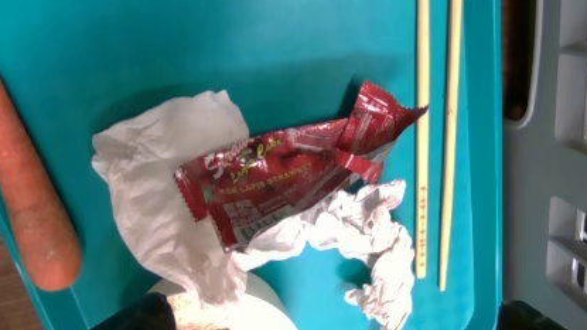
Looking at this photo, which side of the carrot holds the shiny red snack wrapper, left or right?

right

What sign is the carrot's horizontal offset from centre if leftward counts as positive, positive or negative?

positive

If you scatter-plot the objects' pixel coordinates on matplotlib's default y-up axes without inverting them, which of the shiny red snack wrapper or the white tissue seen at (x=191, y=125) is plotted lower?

the white tissue

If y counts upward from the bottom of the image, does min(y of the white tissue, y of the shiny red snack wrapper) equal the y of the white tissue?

no

